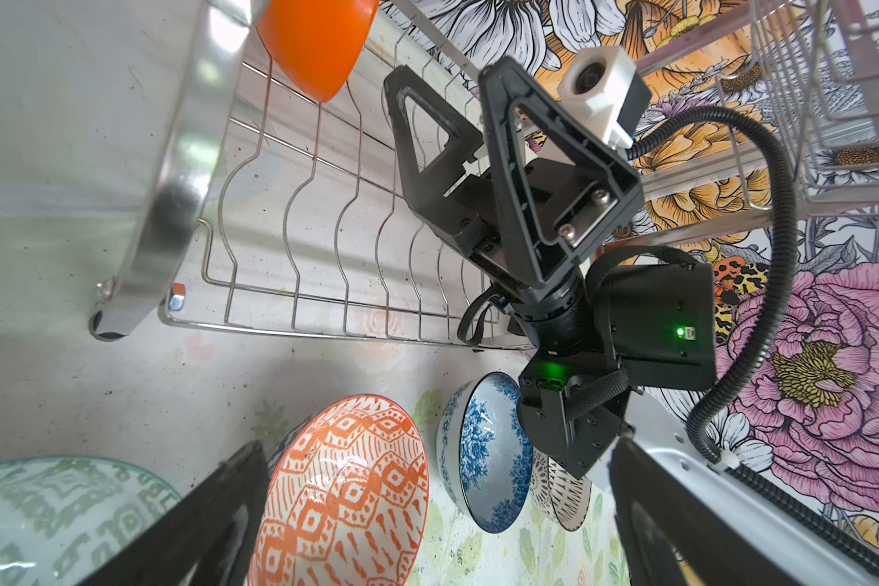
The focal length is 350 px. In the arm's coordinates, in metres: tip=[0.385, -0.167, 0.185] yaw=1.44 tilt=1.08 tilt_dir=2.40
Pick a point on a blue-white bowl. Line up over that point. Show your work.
Blue-white bowl: pixel (482, 444)
Where the gripper would land: (216, 430)
Gap right in the image ≈ 0.244 m
Gap up in the image ≈ -0.025 m
Image right, in the arm's axes = (cos(yaw), sin(yaw)) = (cos(1.44), sin(1.44)) = (0.130, 0.991)
Image up, in the arm's axes = (-sin(yaw), cos(yaw)) = (-0.991, 0.130)
Move = gap right × image right + gap up × image up = 0.244 × (0.130, 0.991) + (-0.025) × (-0.991, 0.130) = (0.056, 0.239) m
Target = tip + move = (0.385, -0.167) + (0.056, 0.239) = (0.441, 0.072) m
Distance to move = √(0.056² + 0.239²) = 0.245 m
Already lined up (within 0.02 m)? 0.245 ≥ 0.02, so no
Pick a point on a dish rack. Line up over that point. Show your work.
Dish rack: pixel (289, 247)
Where the gripper would land: (216, 430)
Gap right in the image ≈ 0.023 m
Gap up in the image ≈ 0.114 m
Image right, in the arm's axes = (cos(yaw), sin(yaw)) = (cos(1.44), sin(1.44)) = (0.130, 0.991)
Image up, in the arm's axes = (-sin(yaw), cos(yaw)) = (-0.991, 0.130)
Move = gap right × image right + gap up × image up = 0.023 × (0.130, 0.991) + 0.114 × (-0.991, 0.130) = (-0.110, 0.038) m
Target = tip + move = (0.385, -0.167) + (-0.110, 0.038) = (0.275, -0.129) m
Distance to move = √((-0.110)² + 0.038²) = 0.116 m
Already lined up (within 0.02 m)? 0.116 ≥ 0.02, so no
